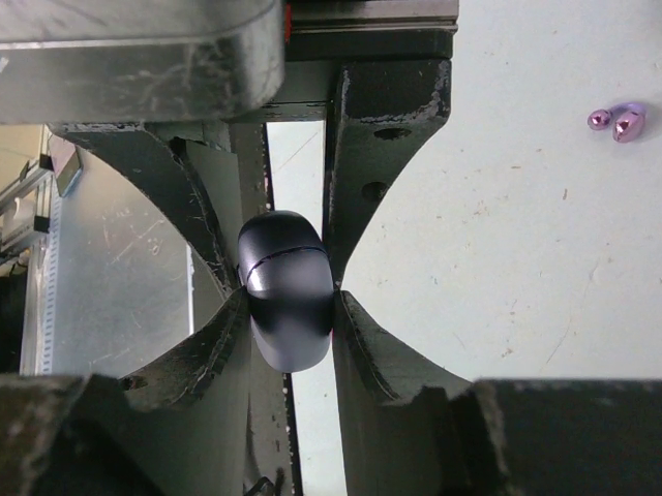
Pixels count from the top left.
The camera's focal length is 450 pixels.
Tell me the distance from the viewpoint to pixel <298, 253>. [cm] Pixel <298, 253> sits about 13.4 cm away.
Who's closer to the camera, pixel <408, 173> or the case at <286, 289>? The case at <286, 289> is closer.
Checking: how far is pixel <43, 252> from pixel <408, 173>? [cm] Best guess: 66.9 cm.
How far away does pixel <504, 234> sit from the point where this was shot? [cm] Depth: 31.7 cm.
